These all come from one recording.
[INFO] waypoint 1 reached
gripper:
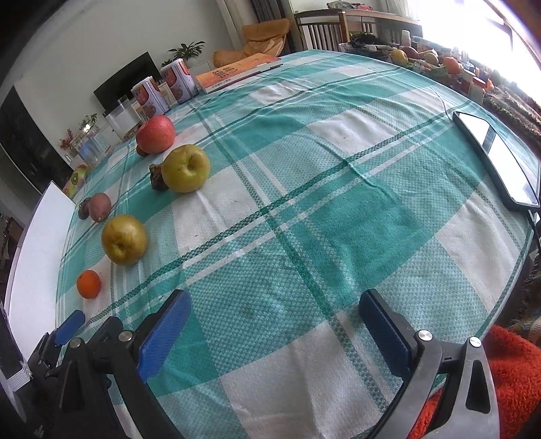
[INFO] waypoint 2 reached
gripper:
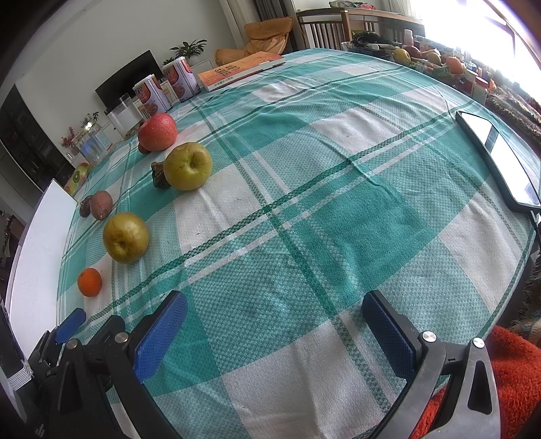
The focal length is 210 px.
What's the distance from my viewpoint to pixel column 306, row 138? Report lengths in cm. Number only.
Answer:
19.9
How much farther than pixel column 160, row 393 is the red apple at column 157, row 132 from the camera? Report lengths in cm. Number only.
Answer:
14.7
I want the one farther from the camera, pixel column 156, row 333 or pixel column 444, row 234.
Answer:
pixel column 444, row 234
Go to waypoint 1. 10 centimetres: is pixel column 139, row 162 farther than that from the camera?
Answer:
Yep
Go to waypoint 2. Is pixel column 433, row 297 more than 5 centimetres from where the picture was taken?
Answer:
Yep
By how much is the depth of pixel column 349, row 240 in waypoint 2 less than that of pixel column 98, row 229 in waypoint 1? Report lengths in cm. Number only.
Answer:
10.0
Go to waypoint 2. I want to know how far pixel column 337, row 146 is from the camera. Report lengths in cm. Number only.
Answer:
18.1
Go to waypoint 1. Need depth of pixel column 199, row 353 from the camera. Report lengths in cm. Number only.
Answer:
11.6
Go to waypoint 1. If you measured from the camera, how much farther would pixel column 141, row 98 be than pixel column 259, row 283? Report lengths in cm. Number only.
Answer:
22.4
